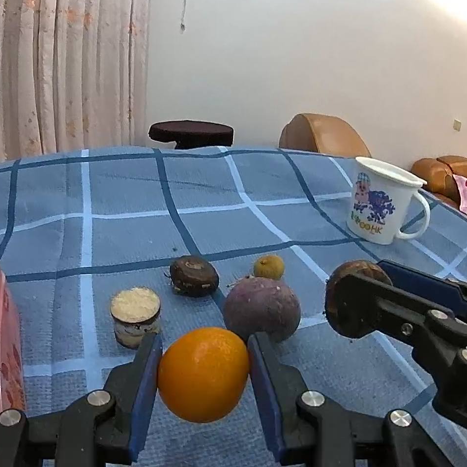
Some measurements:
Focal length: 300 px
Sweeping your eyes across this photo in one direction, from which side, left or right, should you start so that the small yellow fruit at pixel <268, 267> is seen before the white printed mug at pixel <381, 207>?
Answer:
left
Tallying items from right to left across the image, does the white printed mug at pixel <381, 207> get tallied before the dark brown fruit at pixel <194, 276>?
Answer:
yes
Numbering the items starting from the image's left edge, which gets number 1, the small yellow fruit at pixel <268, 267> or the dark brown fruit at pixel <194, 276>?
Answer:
the dark brown fruit
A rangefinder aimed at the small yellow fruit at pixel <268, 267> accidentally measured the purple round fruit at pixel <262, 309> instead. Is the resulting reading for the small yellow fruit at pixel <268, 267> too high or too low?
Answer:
too low
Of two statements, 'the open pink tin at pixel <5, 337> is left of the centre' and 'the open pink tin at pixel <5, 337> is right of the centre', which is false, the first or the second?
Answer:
the second
